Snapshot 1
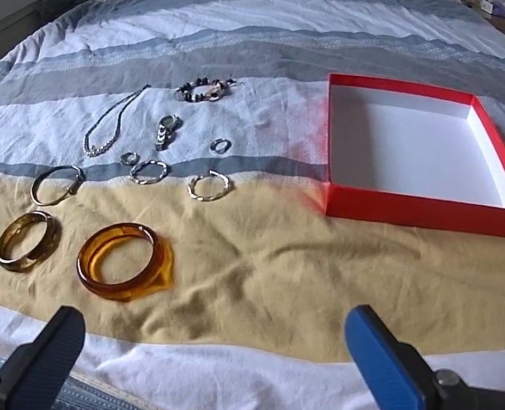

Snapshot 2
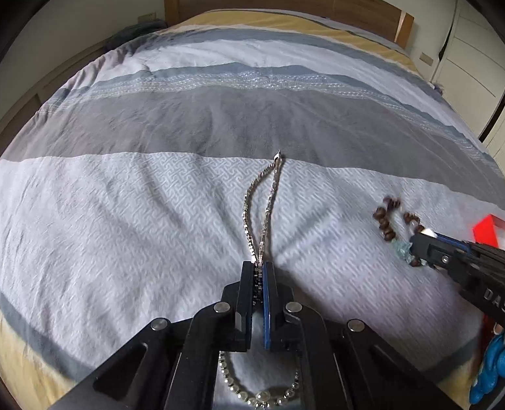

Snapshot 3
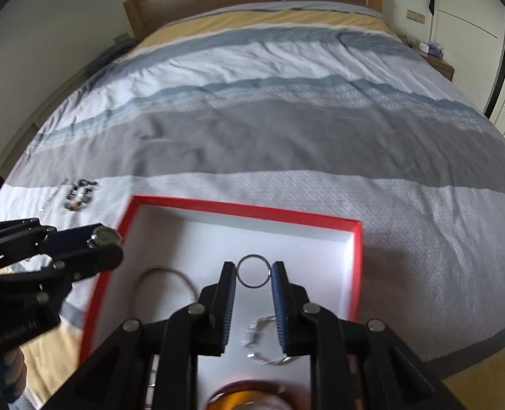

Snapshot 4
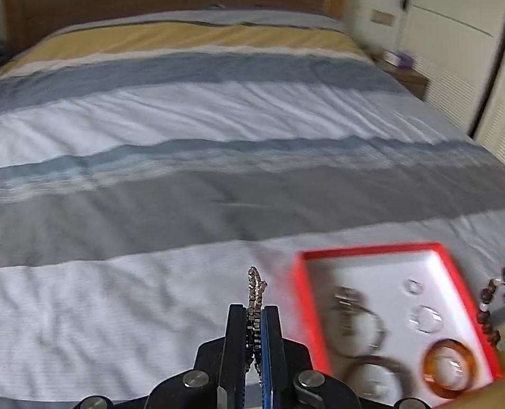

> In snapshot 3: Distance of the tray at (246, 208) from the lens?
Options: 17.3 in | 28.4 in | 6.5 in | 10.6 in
6.5 in
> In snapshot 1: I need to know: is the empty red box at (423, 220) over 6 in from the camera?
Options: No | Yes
Yes
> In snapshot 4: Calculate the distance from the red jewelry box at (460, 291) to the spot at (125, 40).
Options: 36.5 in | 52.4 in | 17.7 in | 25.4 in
52.4 in
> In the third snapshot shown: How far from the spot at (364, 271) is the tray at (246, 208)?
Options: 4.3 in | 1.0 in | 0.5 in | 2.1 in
4.3 in
